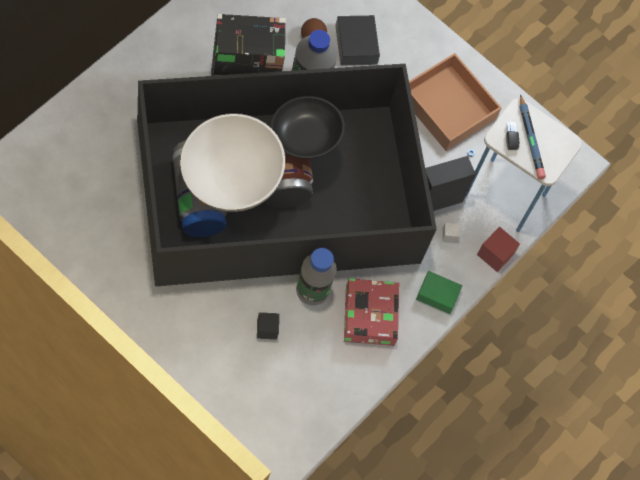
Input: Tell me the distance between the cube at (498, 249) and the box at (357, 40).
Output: I get 0.39 m.
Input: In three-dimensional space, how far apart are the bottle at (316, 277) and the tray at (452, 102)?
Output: Looks like 0.40 m.
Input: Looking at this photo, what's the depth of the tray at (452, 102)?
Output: The depth is 2.32 m.
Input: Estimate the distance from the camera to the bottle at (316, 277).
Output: Its depth is about 2.09 m.
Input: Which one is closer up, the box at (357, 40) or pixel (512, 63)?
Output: The box at (357, 40) is the nearer one.
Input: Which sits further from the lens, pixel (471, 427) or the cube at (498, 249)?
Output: My answer is pixel (471, 427).
